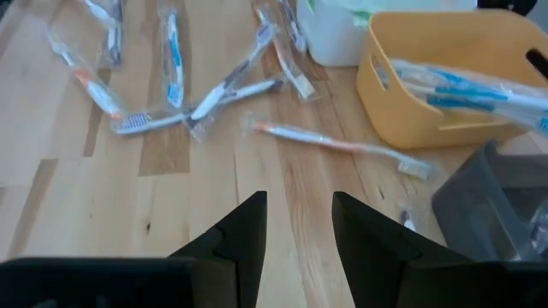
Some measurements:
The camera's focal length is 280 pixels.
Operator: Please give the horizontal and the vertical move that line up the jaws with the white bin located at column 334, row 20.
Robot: 5.6 centimeters to the right and 8.8 centimeters up
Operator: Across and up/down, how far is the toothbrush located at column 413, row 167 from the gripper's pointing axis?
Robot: 12.8 centimeters to the right and 5.2 centimeters down
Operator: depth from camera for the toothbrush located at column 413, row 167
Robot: 27.5 centimeters
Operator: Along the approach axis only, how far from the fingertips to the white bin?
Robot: 24.3 centimeters
